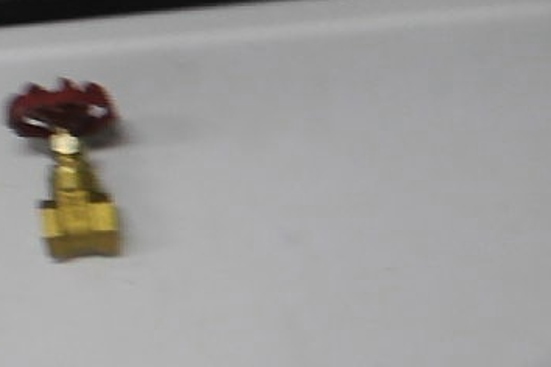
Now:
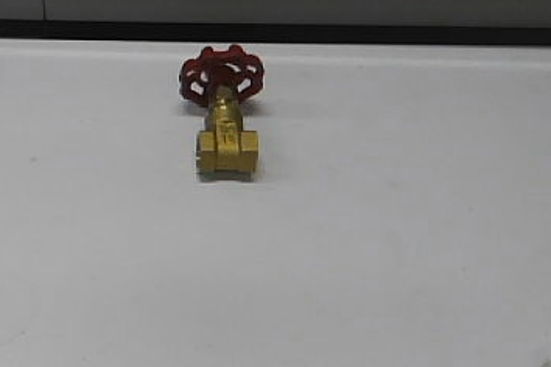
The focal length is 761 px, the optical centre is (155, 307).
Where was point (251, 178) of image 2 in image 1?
[114, 250]
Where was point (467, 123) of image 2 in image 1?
[388, 125]
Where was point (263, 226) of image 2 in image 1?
[130, 323]
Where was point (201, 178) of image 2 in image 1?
[51, 258]
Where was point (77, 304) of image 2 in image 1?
out of view
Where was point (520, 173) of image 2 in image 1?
[451, 200]
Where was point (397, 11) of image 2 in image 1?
out of view
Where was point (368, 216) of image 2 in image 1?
[259, 293]
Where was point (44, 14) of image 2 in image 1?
out of view
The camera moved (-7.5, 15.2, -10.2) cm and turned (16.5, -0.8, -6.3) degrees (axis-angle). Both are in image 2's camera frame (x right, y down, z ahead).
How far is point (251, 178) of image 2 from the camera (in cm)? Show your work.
In image 1: (114, 250)
Lens distortion: small
Without the rotation = (114, 250) rotated by (-16.5, 0.8, 6.3) degrees = (118, 468)
Disparity in y = 468 - 178 = 290 px
Pixels from centre = 468 - 307 = 161 px
Depth = (focal length * move down - pixels from centre * move ahead) / disparity = (761 * 15.2 - 161 * (-10.2)) / 290 = (11567.2 - (-1642.2)) / 290 = 13209.4 / 290 = 45.5 cm
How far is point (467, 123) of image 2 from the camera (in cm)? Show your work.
In image 1: (388, 125)
Lens distortion: small
Without the rotation = (388, 125) rotated by (-16.5, 0.8, 6.3) degrees = (401, 373)
Disparity in y = 373 - 123 = 250 px
Pixels from centre = 373 - 307 = 66 px
Depth = (focal length * move down - pixels from centre * move ahead) / disparity = (761 * 15.2 - 66 * (-10.2)) / 250 = (11567.2 - (-673.2)) / 250 = 12240.4 / 250 = 49.0 cm
